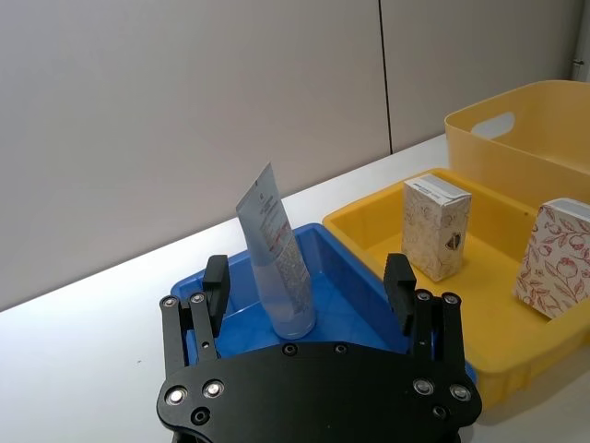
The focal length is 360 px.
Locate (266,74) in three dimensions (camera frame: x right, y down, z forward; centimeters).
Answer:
(-3.6, -19.4, 47.4)

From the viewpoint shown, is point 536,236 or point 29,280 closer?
point 536,236

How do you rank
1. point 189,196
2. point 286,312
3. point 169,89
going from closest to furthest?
point 286,312 → point 169,89 → point 189,196

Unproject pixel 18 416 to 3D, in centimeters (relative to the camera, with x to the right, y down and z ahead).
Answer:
(-24.6, 17.3, 32.1)

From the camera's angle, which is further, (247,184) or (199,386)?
(247,184)

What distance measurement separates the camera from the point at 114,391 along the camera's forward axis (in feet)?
1.113

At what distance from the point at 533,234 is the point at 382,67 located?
348mm

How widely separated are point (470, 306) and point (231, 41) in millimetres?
397

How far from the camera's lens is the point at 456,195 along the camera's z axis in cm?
32.3

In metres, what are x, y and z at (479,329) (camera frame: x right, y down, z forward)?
(0.167, 0.097, 0.325)

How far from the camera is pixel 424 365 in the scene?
11.8cm

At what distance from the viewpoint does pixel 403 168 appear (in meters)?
0.610

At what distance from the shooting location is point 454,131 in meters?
0.432

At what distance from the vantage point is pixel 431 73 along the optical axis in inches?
23.69

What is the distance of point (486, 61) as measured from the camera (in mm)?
648

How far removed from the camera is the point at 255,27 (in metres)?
0.439

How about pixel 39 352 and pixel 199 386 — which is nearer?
pixel 199 386

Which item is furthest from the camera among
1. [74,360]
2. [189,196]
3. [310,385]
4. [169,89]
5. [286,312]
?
[189,196]

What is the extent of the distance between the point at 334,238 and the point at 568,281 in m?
0.205

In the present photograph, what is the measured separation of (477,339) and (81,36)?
18.92 inches

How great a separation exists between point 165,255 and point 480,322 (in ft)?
1.258

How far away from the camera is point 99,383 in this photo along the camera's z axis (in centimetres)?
34.7

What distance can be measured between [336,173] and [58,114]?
39.5 cm
